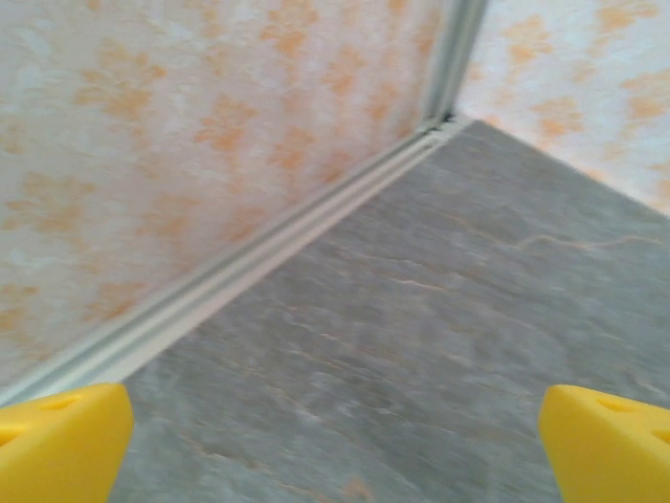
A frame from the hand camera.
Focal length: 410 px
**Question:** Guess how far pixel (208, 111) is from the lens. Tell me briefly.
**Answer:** 32.4cm from the camera.

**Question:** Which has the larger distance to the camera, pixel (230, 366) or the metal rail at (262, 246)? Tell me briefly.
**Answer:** The more distant is the metal rail at (262, 246).

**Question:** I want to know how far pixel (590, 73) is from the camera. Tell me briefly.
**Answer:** The depth is 43.7cm.

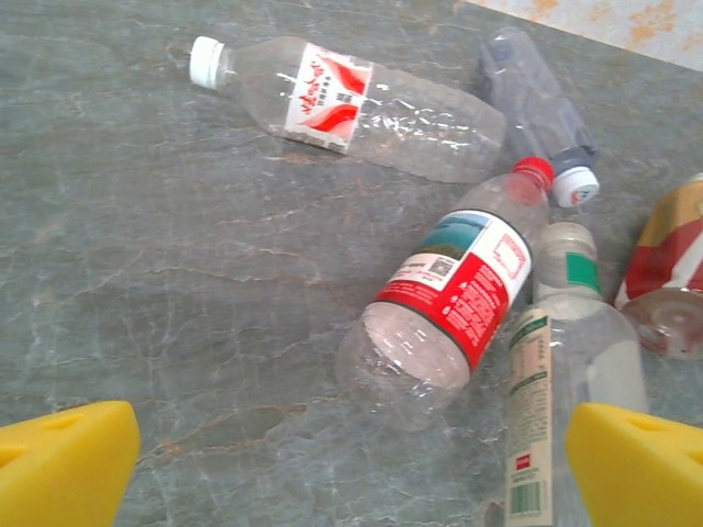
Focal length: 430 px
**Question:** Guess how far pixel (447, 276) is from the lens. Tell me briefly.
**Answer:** 23.0cm from the camera.

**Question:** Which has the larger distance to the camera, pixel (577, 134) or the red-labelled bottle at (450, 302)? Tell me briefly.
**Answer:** The more distant is pixel (577, 134).

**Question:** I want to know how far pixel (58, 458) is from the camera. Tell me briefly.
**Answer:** The depth is 7.0cm.

